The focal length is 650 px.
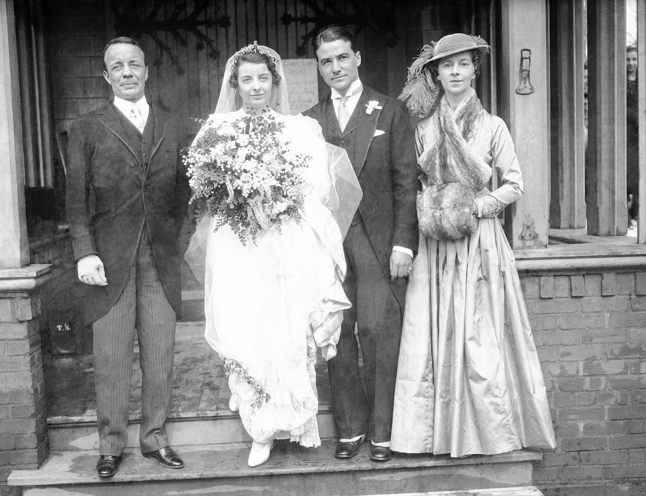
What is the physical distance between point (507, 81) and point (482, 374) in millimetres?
1628

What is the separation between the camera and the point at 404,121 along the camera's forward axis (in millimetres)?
3357

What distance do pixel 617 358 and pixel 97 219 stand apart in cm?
300

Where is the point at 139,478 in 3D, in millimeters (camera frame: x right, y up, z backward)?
(-929, -1169, -3320)

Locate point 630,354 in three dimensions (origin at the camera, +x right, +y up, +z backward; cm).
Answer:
(179, -62, -379)

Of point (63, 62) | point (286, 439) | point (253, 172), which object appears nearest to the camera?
point (253, 172)

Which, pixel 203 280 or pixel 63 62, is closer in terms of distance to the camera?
pixel 203 280

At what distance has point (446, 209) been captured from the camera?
3195mm

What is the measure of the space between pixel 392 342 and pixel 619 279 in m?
1.43

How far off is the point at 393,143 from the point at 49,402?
8.19 ft

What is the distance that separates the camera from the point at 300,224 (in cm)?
324

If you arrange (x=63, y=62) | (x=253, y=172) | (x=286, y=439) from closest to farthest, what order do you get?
(x=253, y=172) < (x=286, y=439) < (x=63, y=62)

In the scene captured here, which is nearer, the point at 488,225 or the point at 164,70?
the point at 488,225

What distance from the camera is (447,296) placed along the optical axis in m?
3.32

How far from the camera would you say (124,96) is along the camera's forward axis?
3311mm

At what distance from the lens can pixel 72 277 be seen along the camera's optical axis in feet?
17.9

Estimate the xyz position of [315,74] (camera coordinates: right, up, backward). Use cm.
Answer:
(-6, 152, -573)

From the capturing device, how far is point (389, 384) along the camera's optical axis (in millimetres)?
3400

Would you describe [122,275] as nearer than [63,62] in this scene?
Yes

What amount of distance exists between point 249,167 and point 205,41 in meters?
3.10

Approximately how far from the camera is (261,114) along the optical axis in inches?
131

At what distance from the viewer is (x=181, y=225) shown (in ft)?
11.6

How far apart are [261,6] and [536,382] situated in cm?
395
